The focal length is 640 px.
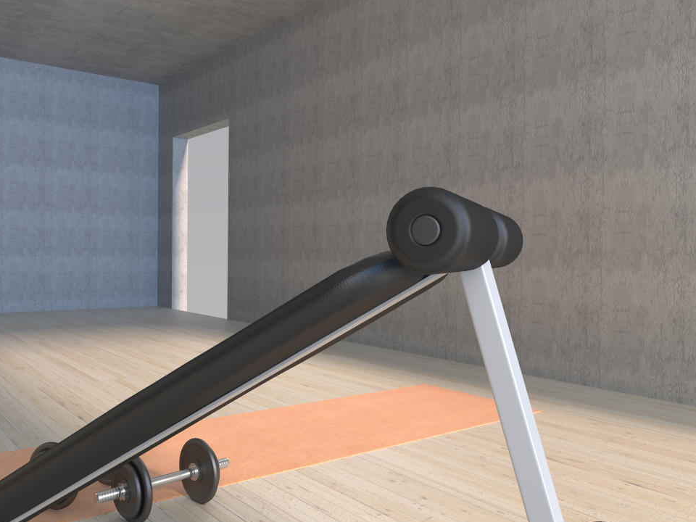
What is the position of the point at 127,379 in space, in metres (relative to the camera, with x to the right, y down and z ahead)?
(-1.17, 0.63, 3.43)

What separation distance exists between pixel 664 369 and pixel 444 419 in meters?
1.19

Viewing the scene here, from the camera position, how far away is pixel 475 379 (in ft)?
11.6

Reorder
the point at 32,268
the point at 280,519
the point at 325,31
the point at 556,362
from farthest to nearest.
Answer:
1. the point at 32,268
2. the point at 325,31
3. the point at 556,362
4. the point at 280,519

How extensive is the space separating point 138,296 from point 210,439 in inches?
236

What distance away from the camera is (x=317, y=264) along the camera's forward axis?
5.34 metres

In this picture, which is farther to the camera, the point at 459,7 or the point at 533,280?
the point at 459,7

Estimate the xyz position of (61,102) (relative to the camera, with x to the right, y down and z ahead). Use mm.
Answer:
(-3267, -1810, 7382)

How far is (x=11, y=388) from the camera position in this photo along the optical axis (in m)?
3.17

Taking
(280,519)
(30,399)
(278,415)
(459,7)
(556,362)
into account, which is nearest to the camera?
(280,519)

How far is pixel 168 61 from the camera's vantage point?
23.2 ft

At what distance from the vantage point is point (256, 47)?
6.15 metres

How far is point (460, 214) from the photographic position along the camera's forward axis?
58 centimetres

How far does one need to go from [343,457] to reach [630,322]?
1801 mm

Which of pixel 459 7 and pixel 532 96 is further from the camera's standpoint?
pixel 459 7

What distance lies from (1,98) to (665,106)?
6.66 meters

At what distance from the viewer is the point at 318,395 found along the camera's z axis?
122 inches

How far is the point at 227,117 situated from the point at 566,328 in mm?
4369

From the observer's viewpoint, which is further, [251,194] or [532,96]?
[251,194]

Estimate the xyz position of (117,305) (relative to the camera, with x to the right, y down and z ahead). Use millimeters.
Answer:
(-2788, 541, 7804)

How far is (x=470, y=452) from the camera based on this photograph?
2.23 metres

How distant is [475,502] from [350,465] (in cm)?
46

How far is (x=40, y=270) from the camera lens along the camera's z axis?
23.9 ft
